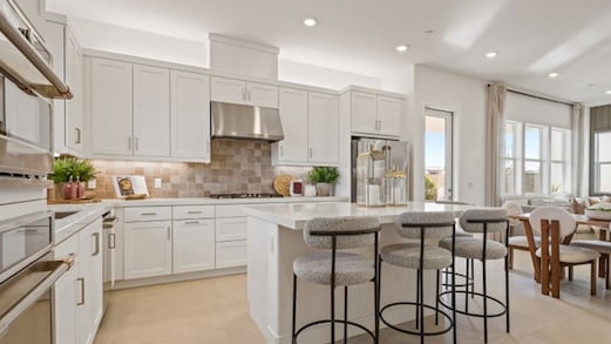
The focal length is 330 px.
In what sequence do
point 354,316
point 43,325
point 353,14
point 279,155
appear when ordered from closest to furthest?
point 43,325
point 354,316
point 353,14
point 279,155

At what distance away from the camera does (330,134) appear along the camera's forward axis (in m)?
4.99

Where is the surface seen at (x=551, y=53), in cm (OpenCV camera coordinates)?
(358, -172, 465)

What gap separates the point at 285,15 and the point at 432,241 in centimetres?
293

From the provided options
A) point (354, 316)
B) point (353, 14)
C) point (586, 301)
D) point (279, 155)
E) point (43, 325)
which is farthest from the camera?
point (279, 155)

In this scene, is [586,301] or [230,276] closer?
[586,301]

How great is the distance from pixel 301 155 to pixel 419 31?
87.0 inches

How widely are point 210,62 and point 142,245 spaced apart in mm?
2348

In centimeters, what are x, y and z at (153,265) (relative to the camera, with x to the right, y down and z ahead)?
(-163, 102, 370)

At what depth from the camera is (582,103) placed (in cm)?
734

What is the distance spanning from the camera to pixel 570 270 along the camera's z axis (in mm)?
3497

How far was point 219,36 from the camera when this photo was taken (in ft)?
14.4

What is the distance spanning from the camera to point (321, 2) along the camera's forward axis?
11.7ft

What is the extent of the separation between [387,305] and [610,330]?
1.71 m

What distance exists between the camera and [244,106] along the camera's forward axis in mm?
4353

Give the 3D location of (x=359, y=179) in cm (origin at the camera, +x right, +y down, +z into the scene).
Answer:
(47, 6, 283)

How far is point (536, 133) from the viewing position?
22.3ft

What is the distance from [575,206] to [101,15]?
8120 millimetres

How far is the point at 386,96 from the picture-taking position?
17.0ft

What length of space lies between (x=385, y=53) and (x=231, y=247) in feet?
11.2

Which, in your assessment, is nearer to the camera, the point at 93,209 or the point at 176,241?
the point at 93,209

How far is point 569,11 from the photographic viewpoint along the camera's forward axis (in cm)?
350
